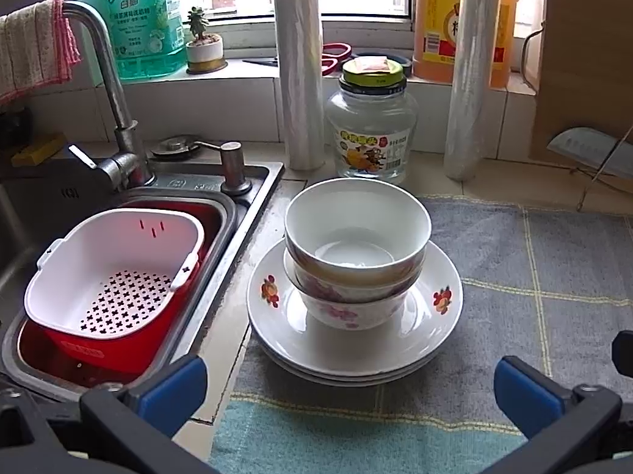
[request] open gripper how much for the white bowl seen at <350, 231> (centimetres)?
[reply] 10.7 centimetres
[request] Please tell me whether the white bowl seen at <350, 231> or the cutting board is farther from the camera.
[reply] the cutting board
